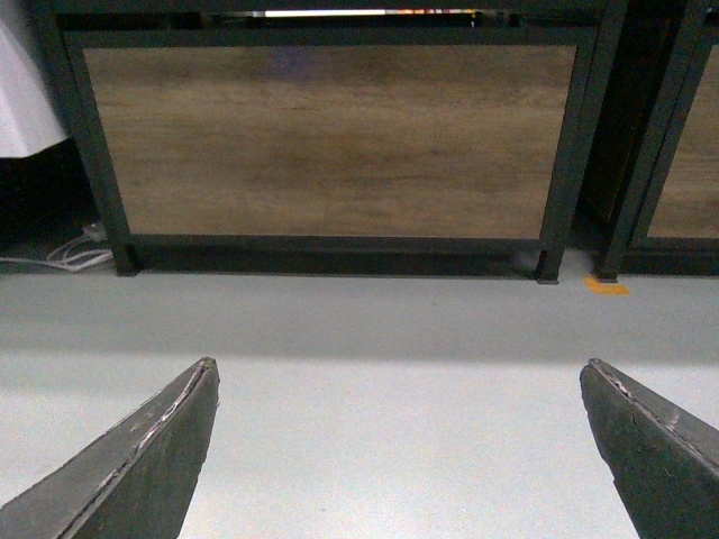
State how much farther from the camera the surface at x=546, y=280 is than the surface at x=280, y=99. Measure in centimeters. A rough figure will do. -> 21cm.
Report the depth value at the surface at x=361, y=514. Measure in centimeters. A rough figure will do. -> 60cm.
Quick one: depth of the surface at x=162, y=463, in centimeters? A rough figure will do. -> 8cm.
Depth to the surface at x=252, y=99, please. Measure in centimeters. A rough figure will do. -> 90cm.
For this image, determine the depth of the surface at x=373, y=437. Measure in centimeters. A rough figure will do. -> 72cm.
